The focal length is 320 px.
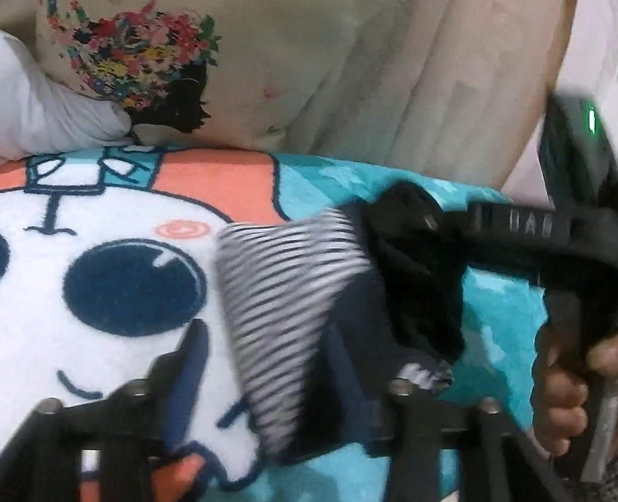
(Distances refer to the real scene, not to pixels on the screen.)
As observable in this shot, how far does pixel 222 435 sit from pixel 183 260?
0.136m

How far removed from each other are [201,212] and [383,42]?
1.031 ft

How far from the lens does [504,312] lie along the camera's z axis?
0.995ft

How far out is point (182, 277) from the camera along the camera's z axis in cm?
21.7

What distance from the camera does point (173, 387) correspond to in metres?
0.076

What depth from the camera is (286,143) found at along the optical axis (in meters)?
0.419

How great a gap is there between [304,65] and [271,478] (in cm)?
35.1

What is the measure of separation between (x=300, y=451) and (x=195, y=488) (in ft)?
0.193

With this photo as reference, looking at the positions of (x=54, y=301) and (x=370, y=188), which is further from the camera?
(x=370, y=188)

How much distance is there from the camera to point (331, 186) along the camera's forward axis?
37.3 centimetres

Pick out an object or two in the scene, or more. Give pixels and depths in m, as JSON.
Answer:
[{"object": "flowered pillow", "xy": [195, 28], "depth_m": 0.206}]

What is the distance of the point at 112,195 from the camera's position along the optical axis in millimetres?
251

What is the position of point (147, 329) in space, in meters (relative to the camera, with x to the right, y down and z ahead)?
(-0.102, 0.052, 0.178)

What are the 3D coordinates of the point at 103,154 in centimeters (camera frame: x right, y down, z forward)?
(-22.8, -11.0, 28.6)

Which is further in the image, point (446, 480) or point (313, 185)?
point (313, 185)

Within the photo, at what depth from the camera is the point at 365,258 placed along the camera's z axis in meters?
0.166

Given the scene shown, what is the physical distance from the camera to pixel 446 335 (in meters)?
0.168

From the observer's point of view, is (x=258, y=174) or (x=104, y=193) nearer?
(x=104, y=193)
